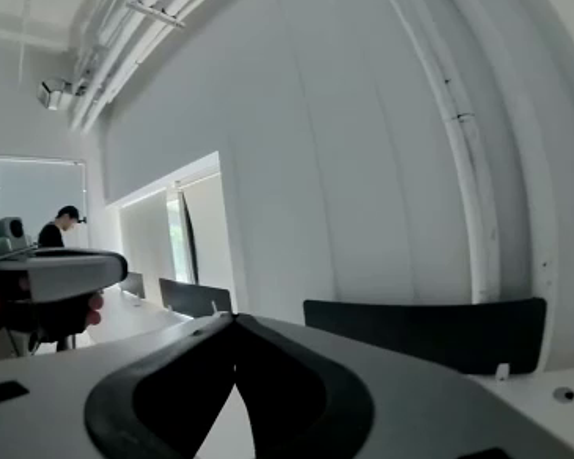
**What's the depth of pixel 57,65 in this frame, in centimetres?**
166.9 cm

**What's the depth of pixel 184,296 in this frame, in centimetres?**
138.6 cm

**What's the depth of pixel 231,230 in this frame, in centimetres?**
124.6 cm

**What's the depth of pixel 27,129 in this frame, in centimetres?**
158.3 cm

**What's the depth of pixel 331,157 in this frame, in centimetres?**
93.1 cm

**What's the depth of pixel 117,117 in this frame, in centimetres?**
205.6 cm

